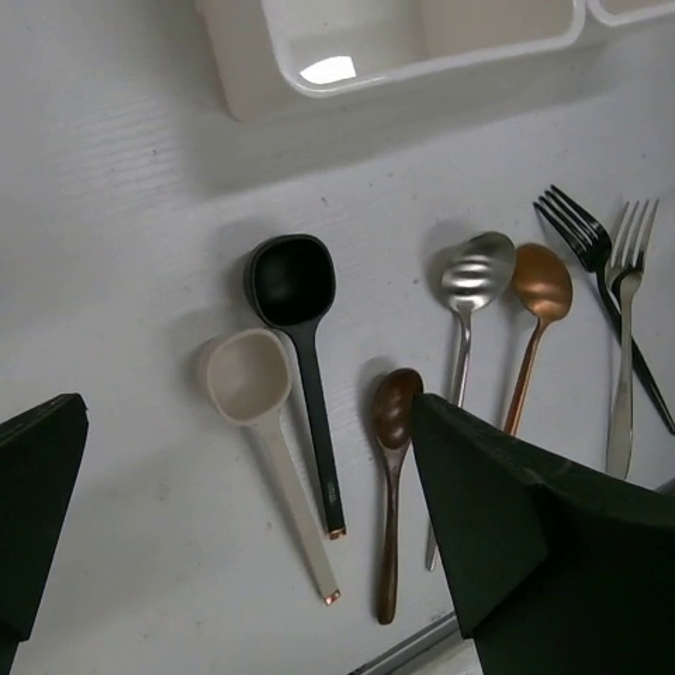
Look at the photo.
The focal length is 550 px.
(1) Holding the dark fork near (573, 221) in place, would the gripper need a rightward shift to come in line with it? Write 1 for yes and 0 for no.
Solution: 1
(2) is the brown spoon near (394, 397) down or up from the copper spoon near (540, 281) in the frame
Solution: Down
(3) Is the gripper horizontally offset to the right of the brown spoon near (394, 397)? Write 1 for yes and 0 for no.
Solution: 0
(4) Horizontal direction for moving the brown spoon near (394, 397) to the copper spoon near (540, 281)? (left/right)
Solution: Right
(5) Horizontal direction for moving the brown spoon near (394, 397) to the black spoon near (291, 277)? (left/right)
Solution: Left
